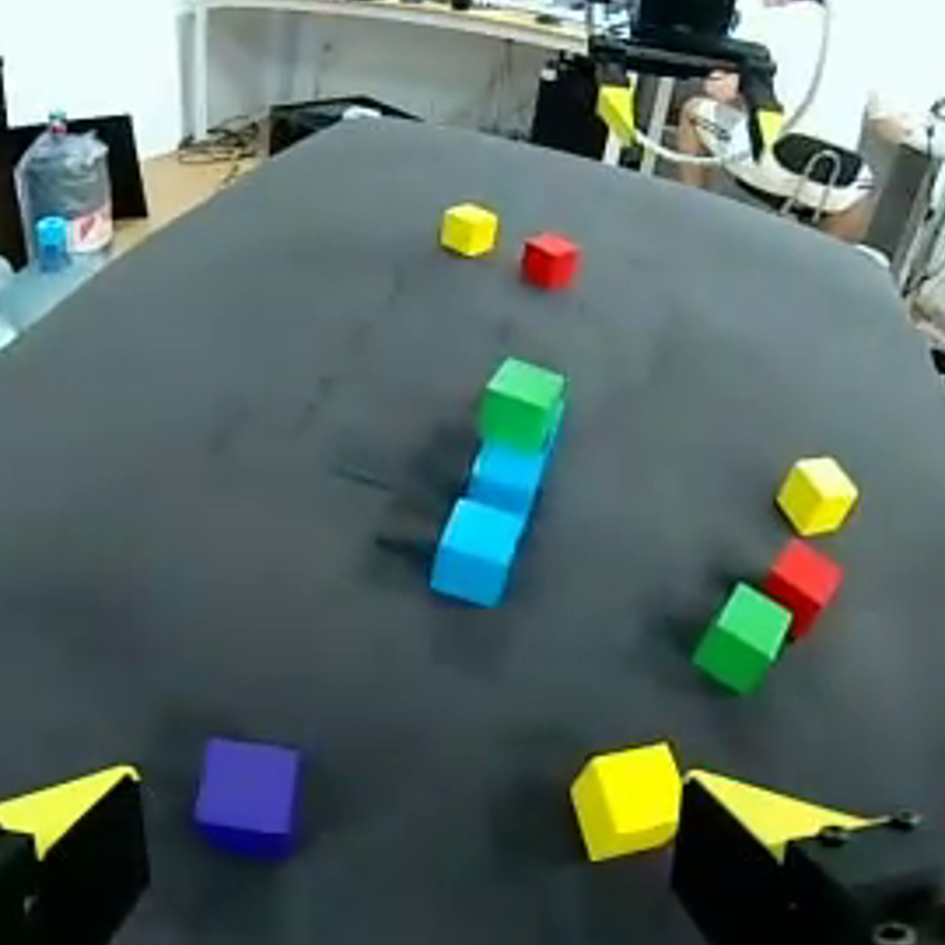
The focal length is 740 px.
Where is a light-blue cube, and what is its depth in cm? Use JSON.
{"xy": [481, 540], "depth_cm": 30.4}
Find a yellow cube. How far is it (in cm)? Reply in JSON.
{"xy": [628, 792], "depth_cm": 22.9}
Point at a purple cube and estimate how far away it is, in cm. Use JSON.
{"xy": [246, 803], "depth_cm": 21.5}
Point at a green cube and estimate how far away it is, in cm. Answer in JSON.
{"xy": [743, 638], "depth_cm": 28.0}
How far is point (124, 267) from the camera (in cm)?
50.4
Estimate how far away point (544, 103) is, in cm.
226.4
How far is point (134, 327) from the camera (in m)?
0.45
